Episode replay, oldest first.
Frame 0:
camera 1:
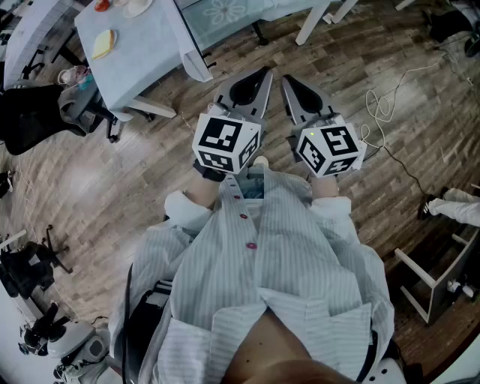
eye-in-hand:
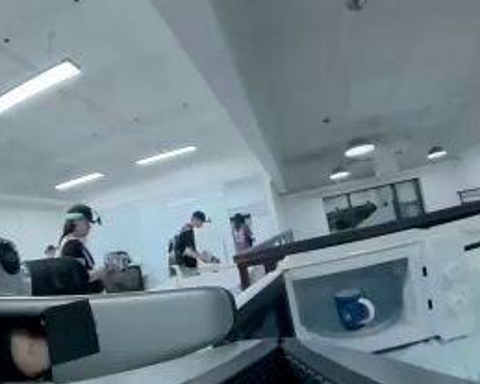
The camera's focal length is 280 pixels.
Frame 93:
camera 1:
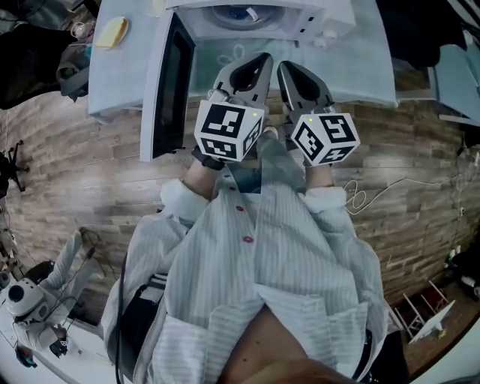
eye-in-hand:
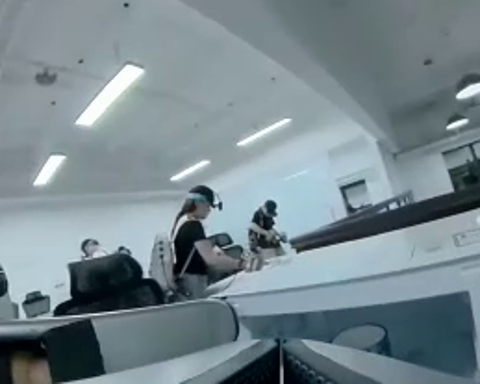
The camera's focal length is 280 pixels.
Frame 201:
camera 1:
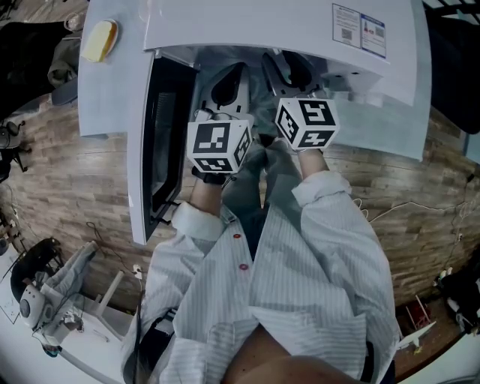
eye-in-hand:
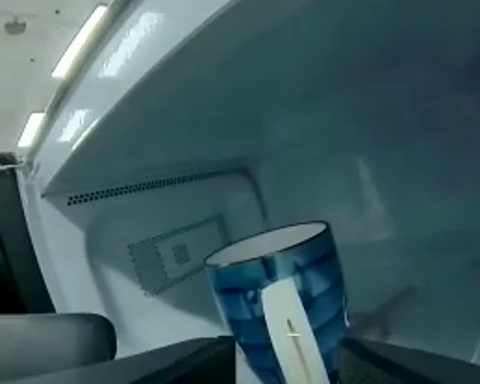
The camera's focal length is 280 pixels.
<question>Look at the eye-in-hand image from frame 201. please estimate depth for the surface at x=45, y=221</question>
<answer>0.6 ft</answer>
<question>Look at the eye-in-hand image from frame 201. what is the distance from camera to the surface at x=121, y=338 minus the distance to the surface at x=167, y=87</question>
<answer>0.4 ft</answer>
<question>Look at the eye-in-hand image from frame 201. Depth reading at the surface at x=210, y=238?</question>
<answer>1.1 ft</answer>
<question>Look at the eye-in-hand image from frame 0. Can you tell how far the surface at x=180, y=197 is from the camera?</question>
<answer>18.4 ft</answer>
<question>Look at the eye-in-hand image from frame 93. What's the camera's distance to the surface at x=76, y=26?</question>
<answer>8.4 ft</answer>
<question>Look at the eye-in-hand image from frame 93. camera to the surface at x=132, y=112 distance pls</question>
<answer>14.4 ft</answer>
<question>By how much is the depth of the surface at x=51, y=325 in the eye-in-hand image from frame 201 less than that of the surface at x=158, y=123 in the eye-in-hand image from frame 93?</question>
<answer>15.9 ft</answer>
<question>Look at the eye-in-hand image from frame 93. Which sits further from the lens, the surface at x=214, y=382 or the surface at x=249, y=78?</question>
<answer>The surface at x=249, y=78</answer>
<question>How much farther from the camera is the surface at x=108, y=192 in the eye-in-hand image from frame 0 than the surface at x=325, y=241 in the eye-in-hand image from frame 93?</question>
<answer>15.2 ft</answer>
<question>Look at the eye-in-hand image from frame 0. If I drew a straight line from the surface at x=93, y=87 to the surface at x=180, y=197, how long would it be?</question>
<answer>8.5 ft</answer>
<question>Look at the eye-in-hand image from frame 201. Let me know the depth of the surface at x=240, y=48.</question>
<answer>0.3 ft</answer>
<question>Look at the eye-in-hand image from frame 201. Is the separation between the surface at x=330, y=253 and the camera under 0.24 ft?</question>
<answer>No</answer>
